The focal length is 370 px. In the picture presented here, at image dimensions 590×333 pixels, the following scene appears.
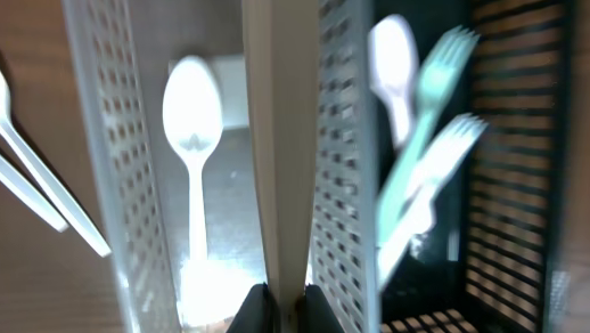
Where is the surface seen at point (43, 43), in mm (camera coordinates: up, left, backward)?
(74, 151, -216)

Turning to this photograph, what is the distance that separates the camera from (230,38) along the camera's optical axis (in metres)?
0.237

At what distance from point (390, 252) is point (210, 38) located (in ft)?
0.650

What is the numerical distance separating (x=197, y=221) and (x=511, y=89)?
22.4cm

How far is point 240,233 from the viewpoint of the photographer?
0.848 feet

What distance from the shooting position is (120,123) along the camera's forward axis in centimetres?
18.1

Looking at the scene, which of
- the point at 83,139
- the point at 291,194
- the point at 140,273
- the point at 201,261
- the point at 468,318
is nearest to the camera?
the point at 291,194

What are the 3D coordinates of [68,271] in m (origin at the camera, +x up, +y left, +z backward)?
(-0.071, 0.153, -0.242)

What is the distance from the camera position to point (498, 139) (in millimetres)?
258

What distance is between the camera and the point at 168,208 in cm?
24.4

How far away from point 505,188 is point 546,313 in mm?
82

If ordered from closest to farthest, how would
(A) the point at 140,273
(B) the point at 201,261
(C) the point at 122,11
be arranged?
(A) the point at 140,273
(C) the point at 122,11
(B) the point at 201,261

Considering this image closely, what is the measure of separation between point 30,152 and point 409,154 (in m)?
0.250

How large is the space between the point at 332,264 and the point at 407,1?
0.185 m

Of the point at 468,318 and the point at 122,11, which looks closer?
the point at 122,11

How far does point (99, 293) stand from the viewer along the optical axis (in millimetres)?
249

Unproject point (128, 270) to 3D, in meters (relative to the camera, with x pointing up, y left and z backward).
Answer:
(-0.049, 0.078, -0.169)

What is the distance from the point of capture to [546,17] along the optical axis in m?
0.218

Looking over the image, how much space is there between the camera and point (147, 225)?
0.210 metres

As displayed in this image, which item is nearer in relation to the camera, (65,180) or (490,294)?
(65,180)

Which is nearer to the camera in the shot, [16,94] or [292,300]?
[292,300]

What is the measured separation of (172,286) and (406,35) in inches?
9.27

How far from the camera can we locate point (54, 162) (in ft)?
0.750
